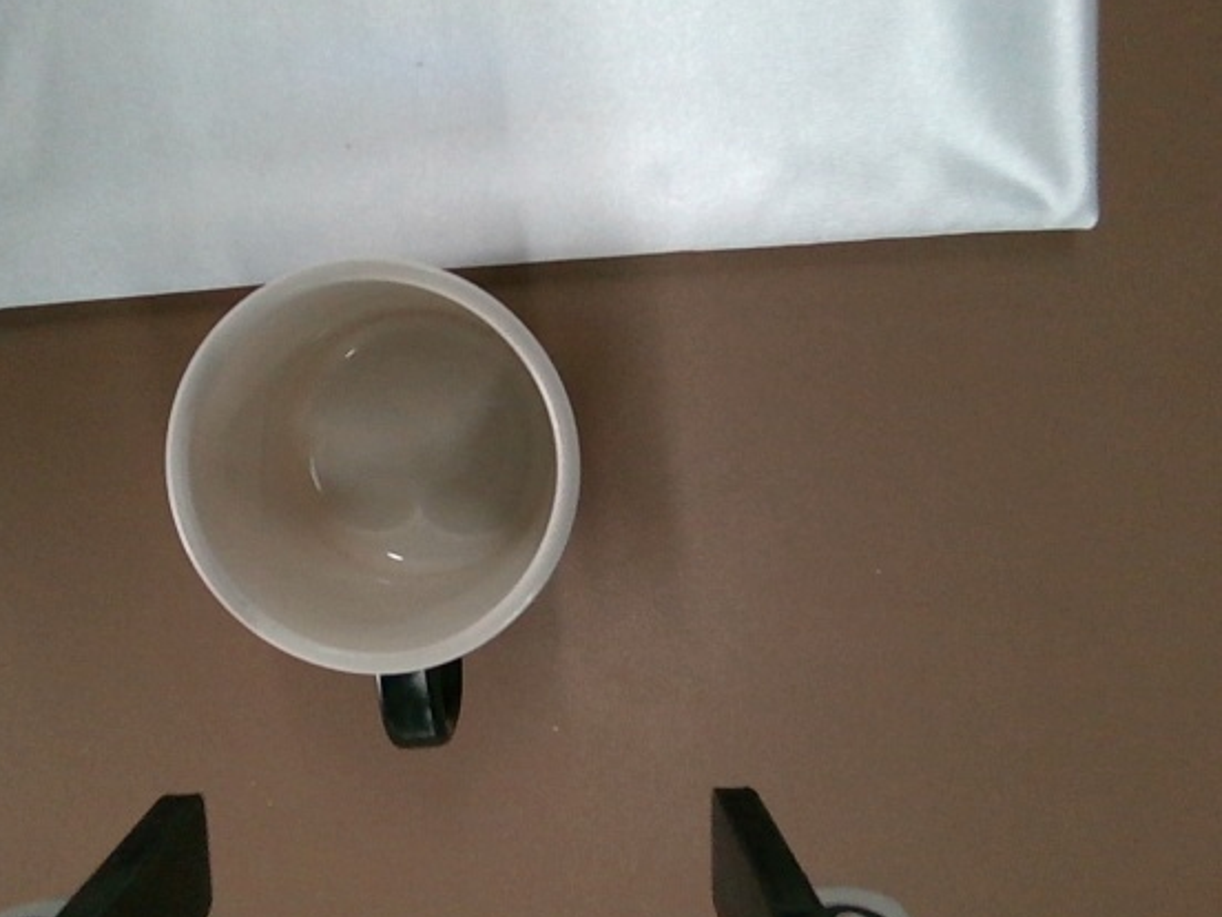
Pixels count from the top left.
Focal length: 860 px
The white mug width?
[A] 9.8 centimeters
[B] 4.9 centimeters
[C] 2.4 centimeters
A
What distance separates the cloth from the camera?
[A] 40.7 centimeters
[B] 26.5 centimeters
B
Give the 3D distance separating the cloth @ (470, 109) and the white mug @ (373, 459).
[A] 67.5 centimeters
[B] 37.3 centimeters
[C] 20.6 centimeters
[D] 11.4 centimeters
D
